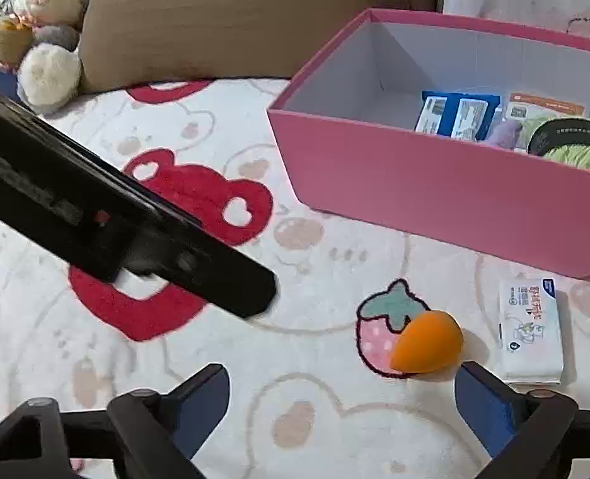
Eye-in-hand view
Question: What is the depth value of the grey bunny plush seen at (42, 12)? A rough figure will do.
Answer: Approximately 72 centimetres

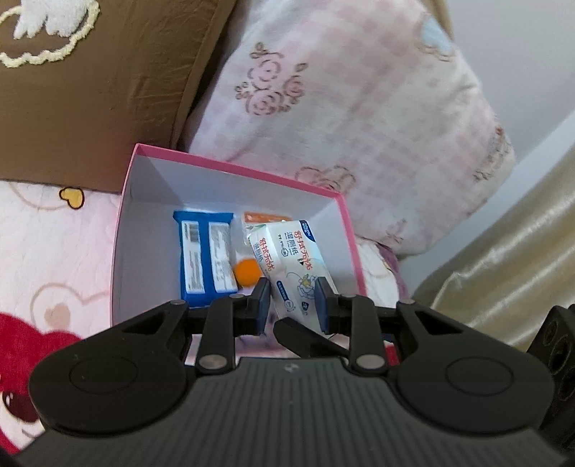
Question: What is the depth value of the box seen at (234, 167)? A rough figure will do.
Answer: Approximately 30 centimetres

